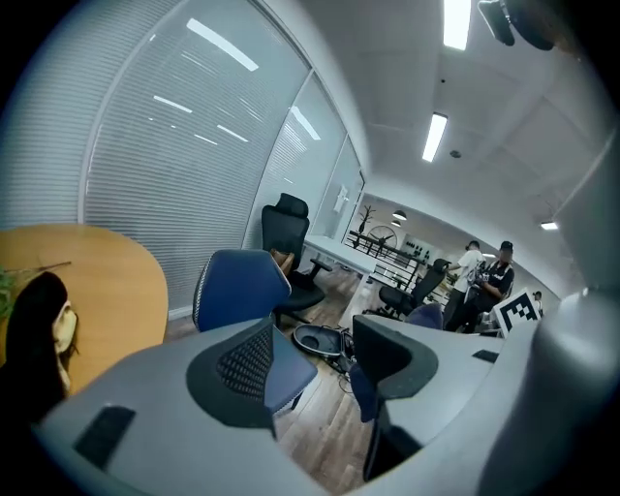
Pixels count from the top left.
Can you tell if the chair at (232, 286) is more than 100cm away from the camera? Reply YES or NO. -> NO
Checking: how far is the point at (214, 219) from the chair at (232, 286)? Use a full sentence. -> The direct distance between the point at (214, 219) and the chair at (232, 286) works out to 56.9cm.
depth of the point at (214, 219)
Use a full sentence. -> The distance from the camera to the point at (214, 219) is 87.3cm.
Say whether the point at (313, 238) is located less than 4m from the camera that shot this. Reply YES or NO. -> YES
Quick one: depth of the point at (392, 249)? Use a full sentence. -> The point at (392, 249) sits 332.5cm from the camera.
